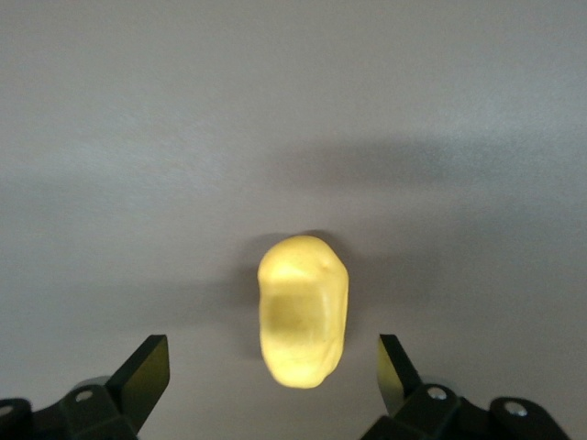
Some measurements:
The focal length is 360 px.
the point at (244, 45) distance from viewpoint = 8.4 inches.
sensor-to-point at (112, 113) distance = 8.7 inches.
the point at (359, 173) distance from viewpoint = 8.9 inches.
depth reading for the point at (238, 162) = 8.9 inches.
the point at (501, 247) distance from lens = 9.1 inches.
